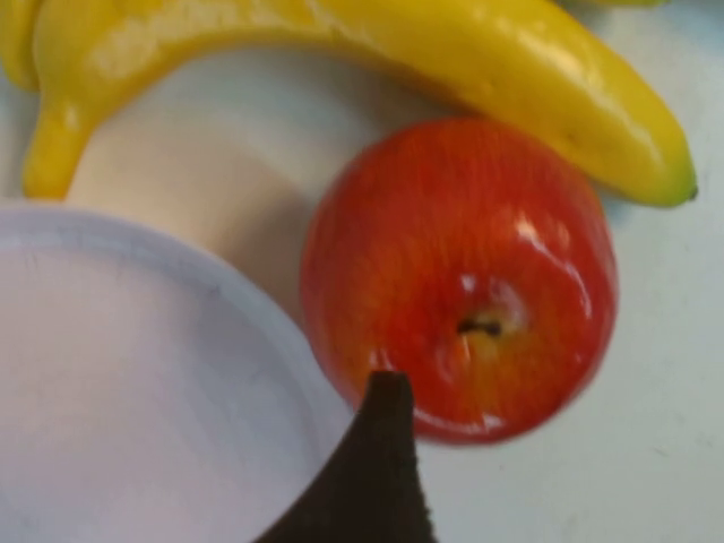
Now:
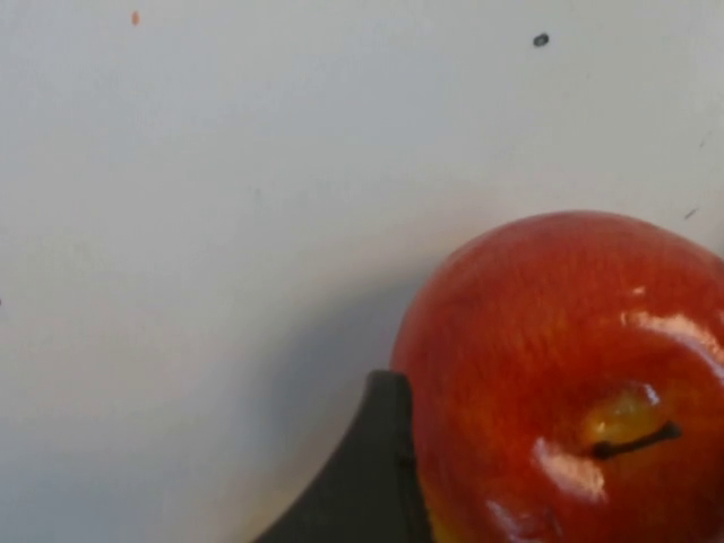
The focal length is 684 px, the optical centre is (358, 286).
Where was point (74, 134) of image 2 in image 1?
out of view
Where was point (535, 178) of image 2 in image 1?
out of view
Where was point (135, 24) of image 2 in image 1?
out of view
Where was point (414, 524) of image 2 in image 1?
on the gripper
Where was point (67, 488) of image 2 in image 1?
out of view
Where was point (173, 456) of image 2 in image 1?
out of view
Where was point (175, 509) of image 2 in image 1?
out of view
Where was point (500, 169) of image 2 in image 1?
out of view
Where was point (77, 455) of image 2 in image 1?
out of view
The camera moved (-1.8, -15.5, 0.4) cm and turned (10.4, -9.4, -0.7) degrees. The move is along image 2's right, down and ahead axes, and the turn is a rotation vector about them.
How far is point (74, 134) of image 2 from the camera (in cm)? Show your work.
Same point in image 1: out of view, so can't triangulate
Depth: about 21.1 cm
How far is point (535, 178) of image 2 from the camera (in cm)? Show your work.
Same point in image 1: out of view, so can't triangulate
Depth: about 19.2 cm
